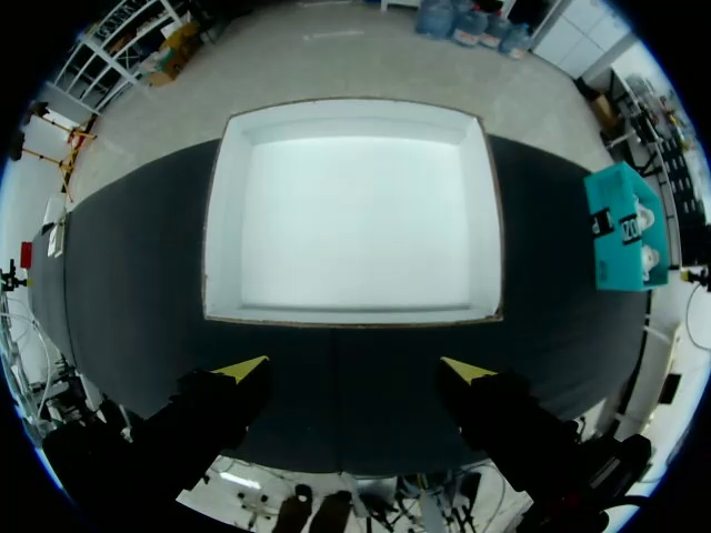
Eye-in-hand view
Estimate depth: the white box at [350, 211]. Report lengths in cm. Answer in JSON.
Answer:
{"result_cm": 34.9}
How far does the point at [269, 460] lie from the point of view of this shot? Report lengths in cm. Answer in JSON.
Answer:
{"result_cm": 35.2}
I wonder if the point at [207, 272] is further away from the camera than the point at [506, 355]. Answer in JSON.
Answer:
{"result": false}
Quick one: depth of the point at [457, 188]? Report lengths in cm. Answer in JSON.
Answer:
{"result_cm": 34.9}
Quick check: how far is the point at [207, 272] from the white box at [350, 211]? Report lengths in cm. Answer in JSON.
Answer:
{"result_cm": 22.3}
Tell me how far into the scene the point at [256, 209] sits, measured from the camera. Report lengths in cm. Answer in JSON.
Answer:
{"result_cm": 34.9}
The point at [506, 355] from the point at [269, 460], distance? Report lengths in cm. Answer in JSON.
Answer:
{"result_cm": 51.9}
